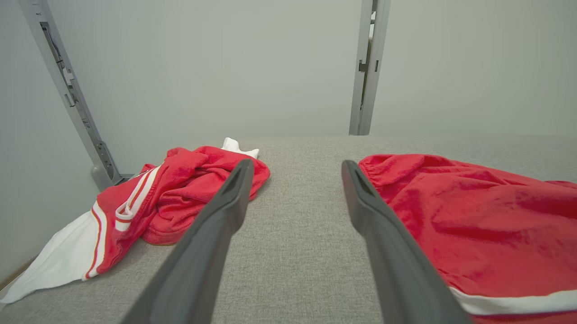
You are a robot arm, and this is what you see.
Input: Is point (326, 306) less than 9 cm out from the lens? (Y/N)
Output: N
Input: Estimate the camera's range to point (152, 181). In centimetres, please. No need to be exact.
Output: 29
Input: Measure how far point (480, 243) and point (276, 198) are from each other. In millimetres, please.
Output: 235
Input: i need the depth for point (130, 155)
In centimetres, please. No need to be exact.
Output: 88
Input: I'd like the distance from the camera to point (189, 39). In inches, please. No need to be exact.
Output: 27
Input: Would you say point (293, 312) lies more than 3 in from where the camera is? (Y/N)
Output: Y
